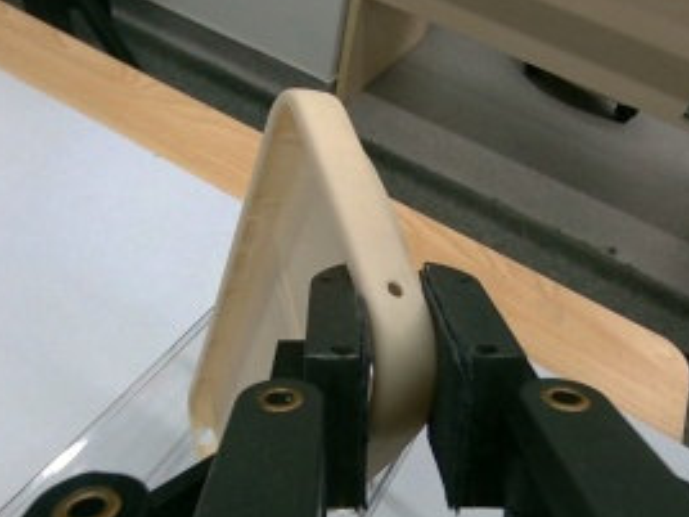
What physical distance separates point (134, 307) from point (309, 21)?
52.29 inches

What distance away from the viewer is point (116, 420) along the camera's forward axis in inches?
10.64

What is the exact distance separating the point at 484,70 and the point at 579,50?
0.747 metres

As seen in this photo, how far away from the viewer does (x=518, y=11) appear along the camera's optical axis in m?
1.224

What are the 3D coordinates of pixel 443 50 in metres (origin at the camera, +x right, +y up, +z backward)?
(0.347, 0.731, -1.984)

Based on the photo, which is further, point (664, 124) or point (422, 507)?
point (664, 124)

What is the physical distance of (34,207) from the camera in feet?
1.163

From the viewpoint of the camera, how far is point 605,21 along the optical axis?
1.147m

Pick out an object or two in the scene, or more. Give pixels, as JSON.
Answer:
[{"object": "case", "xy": [314, 240]}]

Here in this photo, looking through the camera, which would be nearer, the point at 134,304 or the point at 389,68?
the point at 134,304

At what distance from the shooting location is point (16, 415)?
264mm

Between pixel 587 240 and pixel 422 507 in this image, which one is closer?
pixel 422 507

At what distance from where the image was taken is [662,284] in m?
1.363

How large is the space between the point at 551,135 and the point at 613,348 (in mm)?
1484

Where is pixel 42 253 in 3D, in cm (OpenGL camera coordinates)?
(-18.0, 0.3, -33.2)

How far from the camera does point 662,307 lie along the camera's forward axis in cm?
131.1

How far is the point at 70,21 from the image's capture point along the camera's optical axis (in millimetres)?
1541

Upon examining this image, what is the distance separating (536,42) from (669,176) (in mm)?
742
